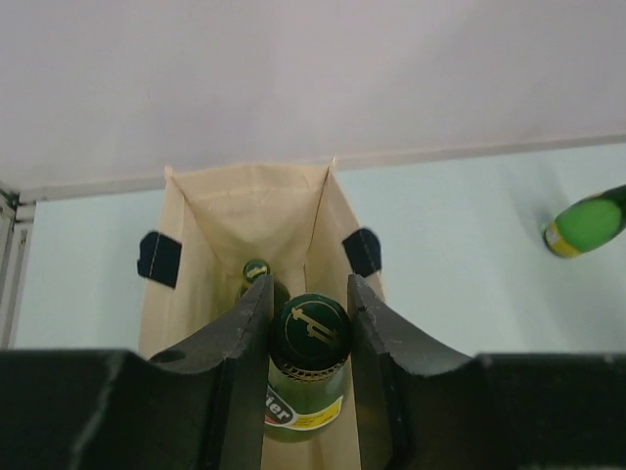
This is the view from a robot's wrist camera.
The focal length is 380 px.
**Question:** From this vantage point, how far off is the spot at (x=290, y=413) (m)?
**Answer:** 0.163 m

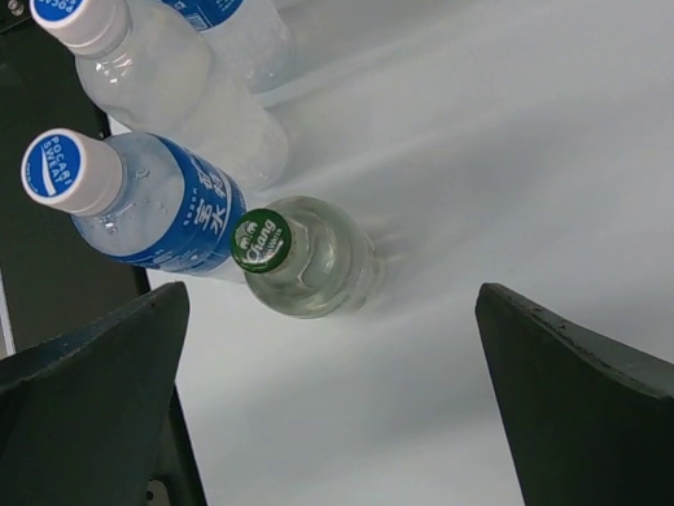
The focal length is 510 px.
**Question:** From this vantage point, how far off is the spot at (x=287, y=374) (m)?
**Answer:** 0.369 m

